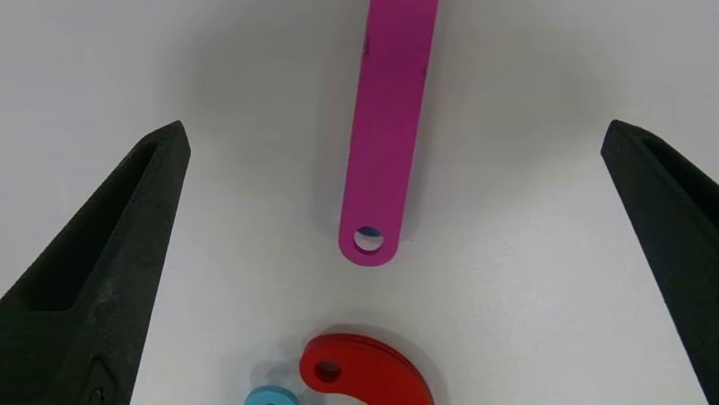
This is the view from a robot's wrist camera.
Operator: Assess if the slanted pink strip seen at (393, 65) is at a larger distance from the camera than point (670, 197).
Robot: yes
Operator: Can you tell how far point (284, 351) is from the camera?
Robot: About 20 cm.
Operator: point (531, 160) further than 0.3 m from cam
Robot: no
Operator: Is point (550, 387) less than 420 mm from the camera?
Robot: yes
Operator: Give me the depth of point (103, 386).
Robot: The depth is 8 cm.
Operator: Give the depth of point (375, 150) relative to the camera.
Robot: I'd say 16 cm.
